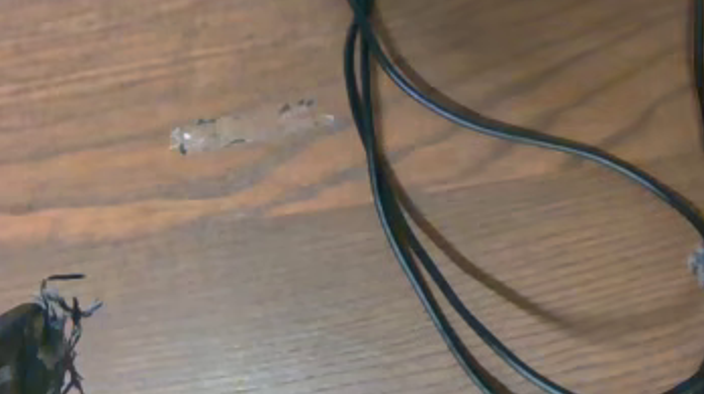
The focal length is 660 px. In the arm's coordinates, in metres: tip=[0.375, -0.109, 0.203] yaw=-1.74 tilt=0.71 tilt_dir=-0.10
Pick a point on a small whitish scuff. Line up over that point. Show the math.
Small whitish scuff: pixel (294, 118)
Going straight down, the gripper lands at: (403, 327)
Error right in the image: about -0.053 m
Error up in the image: about 0.098 m
Image right, in the arm's axes = (cos(yaw), sin(yaw)) = (cos(-1.74), sin(-1.74)) = (-0.168, -0.986)
Image up, in the arm's axes = (-sin(yaw), cos(yaw)) = (0.986, -0.168)
Move = error right * image right + error up * image up = -0.053 * (-0.168, -0.986) + 0.098 * (0.986, -0.168) = (0.106, 0.036) m
Target = tip + move = (0.375, -0.109) + (0.106, 0.036) = (0.481, -0.073) m
Distance to move = sqrt(0.106^2 + 0.036^2) = 0.112 m
Lined up to begin with (within 0.02 m)? 0.112 >= 0.02, so no
